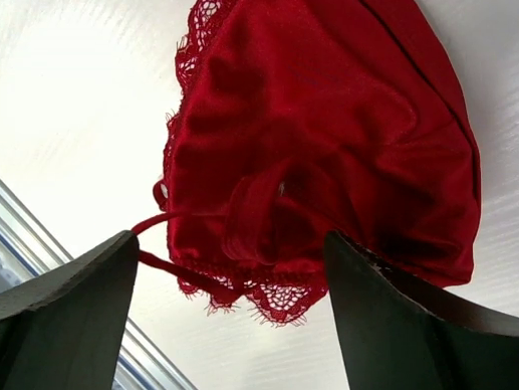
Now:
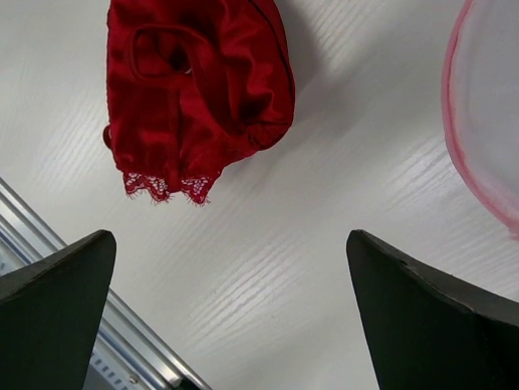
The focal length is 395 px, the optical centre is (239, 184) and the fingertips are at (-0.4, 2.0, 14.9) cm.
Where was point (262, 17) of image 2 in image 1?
[464, 139]
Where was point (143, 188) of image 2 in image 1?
[204, 290]
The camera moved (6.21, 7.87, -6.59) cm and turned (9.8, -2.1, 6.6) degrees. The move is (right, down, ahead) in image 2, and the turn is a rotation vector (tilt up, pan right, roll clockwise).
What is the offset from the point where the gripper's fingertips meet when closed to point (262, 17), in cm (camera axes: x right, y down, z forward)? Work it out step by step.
Match in image 1: (464, 139)
Lens distortion: small
Without the rotation = (464, 139) rotated by (-9.8, 2.1, -6.6) degrees = (478, 180)
Shift in x = 478 - 262 = 216 px
Pixels from centre = 478 - 239 = 239 px
Depth = (focal length × move right - pixels from centre × move ahead) / shift = (395 × 6.21 - 239 × (-6.59)) / 216 = (2452.95 - (-1575.01)) / 216 = 4027.96 / 216 = 18.6 cm
Right of the camera = (x - centre x) × depth / focal length = (262 - 239) × 18.6 / 395 = 1.1 cm
Down from the camera = (y - centre y) × depth / focal length = (17 - 184) × 18.6 / 395 = -7.9 cm
Offset = (right, down, depth) - fingertips = (1.1, -7.9, 18.6) - (-0.4, 2.0, 14.9) = (1.5, -9.9, 3.7) cm
Would closing now pinch that exact spot? no
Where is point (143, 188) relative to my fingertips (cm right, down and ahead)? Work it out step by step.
Match in image 1: (204, 290)
Lens distortion: small
Without the rotation = (204, 290) rotated by (-9.8, 2.1, -6.6) degrees = (234, 369)
Shift in y = 369 - 188 = 181 px
Pixels from centre = 369 - 184 = 185 px
Depth = (focal length × move down - pixels from centre × move ahead) / shift = (395 × 7.87 - 185 × (-6.59)) / 181 = (3108.65 - (-1219.15)) / 181 = 4327.8 / 181 = 23.9 cm
Right of the camera = (x - centre x) × depth / focal length = (143 - 239) × 23.9 / 395 = -5.8 cm
Down from the camera = (y - centre y) × depth / focal length = (188 - 184) × 23.9 / 395 = 0.2 cm
Offset = (right, down, depth) - fingertips = (-5.8, 0.2, 23.9) - (-0.4, 2.0, 14.9) = (-5.4, -1.8, 9.0) cm
Would closing now pinch that exact spot? no
